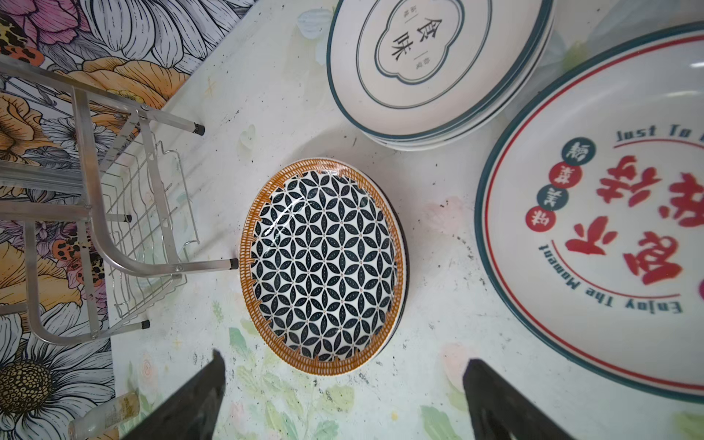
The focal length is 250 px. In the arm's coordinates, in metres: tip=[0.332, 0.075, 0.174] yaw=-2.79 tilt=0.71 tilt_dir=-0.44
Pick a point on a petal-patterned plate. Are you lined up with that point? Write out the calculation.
Petal-patterned plate: at (323, 261)
Where the gripper would land if lowered straight down: (431, 292)
Offset right in the picture: about -0.114 m
Offset up in the picture: about 0.024 m
Picture right, in the arm's axes = (cos(yaw), sin(yaw)) = (cos(-2.79), sin(-2.79)) = (-0.939, -0.344)
Picture up, in the arm's axes = (-sin(yaw), cos(yaw)) = (0.344, -0.939)
Move = offset right * picture right + offset up * picture up = -0.114 * (-0.939, -0.344) + 0.024 * (0.344, -0.939) = (0.115, 0.017) m
New position = tip + move = (0.332, 0.075) + (0.115, 0.017) = (0.447, 0.092) m
Distance to move = sqrt(0.115^2 + 0.017^2) = 0.116 m
Lined up (within 0.02 m)? 0.116 >= 0.02, so no
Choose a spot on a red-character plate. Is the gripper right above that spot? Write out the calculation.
Red-character plate: at (590, 194)
Where the gripper would land if lowered straight down: (431, 292)
Offset right in the picture: about 0.111 m
Offset up in the picture: about 0.078 m
Picture right, in the arm's axes = (cos(yaw), sin(yaw)) = (cos(-2.79), sin(-2.79)) = (-0.939, -0.344)
Picture up, in the arm's axes = (-sin(yaw), cos(yaw)) = (0.344, -0.939)
Move = offset right * picture right + offset up * picture up = 0.111 * (-0.939, -0.344) + 0.078 * (0.344, -0.939) = (-0.077, -0.111) m
New position = tip + move = (0.332, 0.075) + (-0.077, -0.111) = (0.255, -0.036) m
Distance to move = sqrt((-0.077)^2 + (-0.111)^2) = 0.135 m
Lined up (within 0.02 m)? 0.135 >= 0.02, so no
